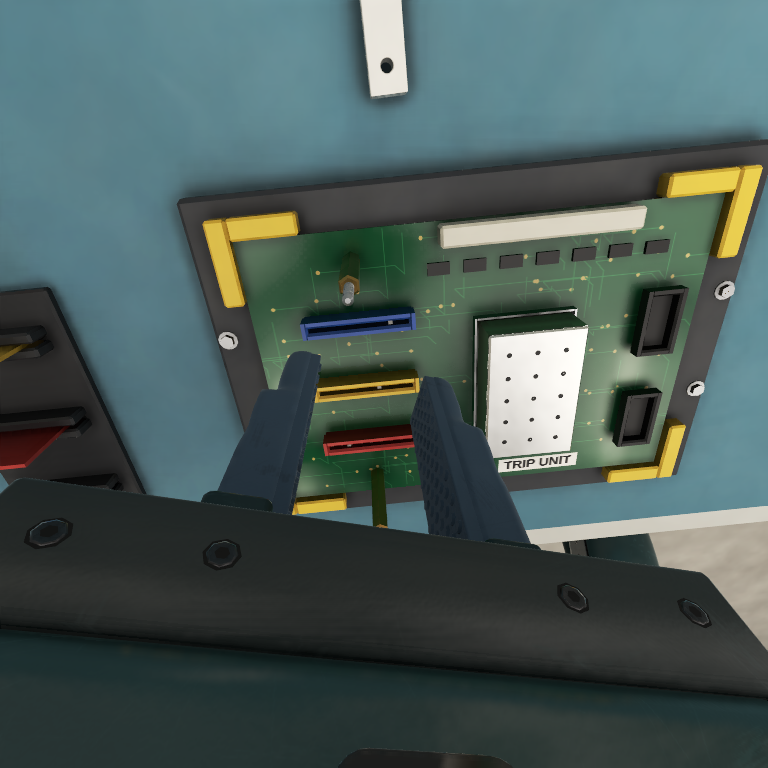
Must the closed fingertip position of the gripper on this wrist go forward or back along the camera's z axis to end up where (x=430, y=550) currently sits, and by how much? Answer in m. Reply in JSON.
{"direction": "back", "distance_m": 0.088}

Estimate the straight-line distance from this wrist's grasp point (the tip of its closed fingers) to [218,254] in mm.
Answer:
104

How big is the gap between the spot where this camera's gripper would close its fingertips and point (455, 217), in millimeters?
104

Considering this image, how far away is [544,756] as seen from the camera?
43mm

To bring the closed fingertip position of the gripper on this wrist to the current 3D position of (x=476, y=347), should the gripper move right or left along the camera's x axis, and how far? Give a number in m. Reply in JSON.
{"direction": "right", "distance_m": 0.055}

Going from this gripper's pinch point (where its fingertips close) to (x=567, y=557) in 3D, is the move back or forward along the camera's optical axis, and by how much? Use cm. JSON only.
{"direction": "back", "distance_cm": 8.3}

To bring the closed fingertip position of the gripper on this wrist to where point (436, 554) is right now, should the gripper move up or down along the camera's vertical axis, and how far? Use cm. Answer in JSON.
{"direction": "down", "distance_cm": 2.4}

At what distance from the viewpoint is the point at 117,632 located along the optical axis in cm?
4.5

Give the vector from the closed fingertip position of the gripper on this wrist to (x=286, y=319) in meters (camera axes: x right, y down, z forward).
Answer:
(-0.044, -0.035, 0.066)

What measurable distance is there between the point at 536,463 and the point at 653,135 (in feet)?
0.607

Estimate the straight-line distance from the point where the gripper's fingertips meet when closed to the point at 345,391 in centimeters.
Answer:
7.9

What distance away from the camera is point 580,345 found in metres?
0.207

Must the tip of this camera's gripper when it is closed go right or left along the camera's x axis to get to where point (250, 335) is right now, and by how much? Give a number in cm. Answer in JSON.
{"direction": "left", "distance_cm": 6.5}

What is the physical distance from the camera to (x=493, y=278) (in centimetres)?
21.4

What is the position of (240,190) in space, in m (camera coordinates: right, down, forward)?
(-0.069, -0.093, 0.204)

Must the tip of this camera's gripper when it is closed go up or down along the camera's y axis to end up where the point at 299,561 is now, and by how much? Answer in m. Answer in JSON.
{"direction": "down", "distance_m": 0.022}

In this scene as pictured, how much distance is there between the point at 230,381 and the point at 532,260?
17.3 cm

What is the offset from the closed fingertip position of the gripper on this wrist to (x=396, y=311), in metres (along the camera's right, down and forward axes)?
(0.012, -0.038, 0.059)

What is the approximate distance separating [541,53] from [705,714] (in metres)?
0.229

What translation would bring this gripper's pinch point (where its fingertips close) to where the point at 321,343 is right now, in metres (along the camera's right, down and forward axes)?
(-0.027, -0.023, 0.073)
